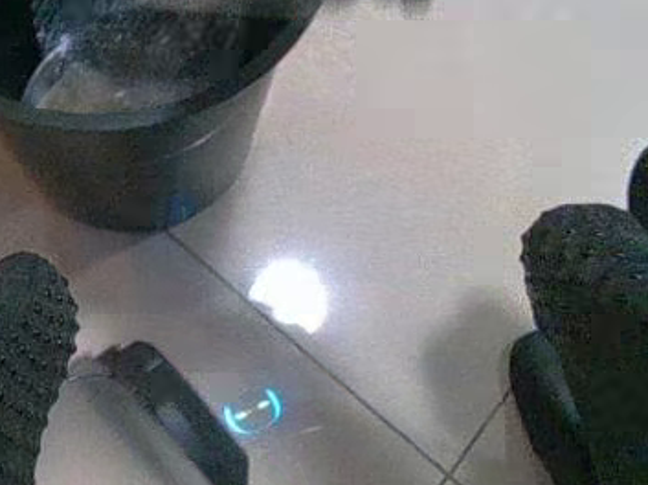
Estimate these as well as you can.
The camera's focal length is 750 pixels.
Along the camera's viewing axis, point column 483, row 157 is 652mm out.
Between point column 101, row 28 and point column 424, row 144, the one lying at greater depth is point column 424, row 144.
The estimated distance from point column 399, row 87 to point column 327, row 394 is 269mm.
